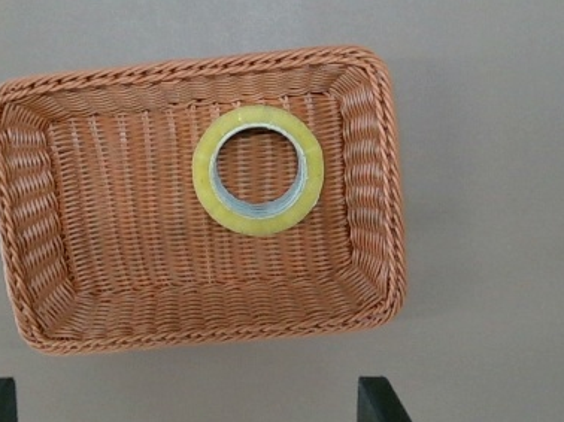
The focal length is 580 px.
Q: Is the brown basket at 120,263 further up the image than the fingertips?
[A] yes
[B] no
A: A
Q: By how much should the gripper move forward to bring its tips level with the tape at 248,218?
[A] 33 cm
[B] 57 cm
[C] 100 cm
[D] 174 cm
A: A
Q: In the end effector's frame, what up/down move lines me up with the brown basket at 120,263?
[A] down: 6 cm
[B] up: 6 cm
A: A
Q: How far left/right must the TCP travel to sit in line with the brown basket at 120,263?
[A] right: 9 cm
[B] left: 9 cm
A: B
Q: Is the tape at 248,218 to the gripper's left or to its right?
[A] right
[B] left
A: A
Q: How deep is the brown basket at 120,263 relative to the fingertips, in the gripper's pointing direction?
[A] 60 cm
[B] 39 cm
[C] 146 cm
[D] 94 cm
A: B
